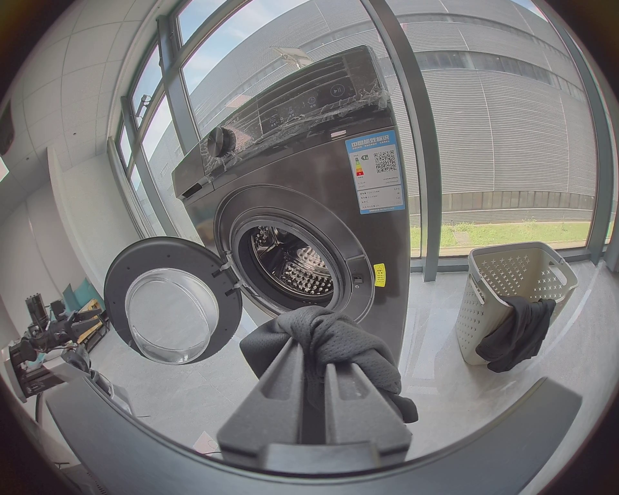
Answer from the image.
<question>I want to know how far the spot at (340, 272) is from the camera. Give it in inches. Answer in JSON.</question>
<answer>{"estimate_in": 13.6}</answer>
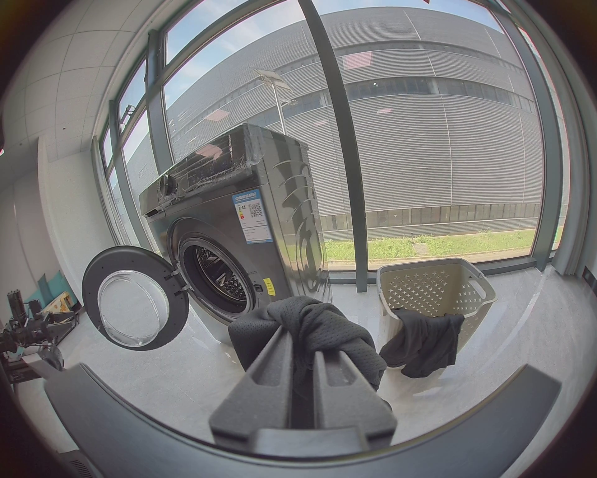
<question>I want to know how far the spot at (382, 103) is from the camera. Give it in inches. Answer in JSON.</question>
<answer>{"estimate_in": 24.0}</answer>
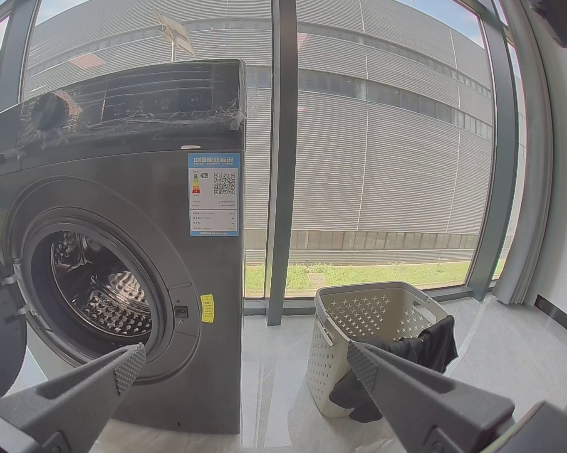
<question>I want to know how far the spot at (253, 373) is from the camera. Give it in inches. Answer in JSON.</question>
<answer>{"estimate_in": 27.6}</answer>
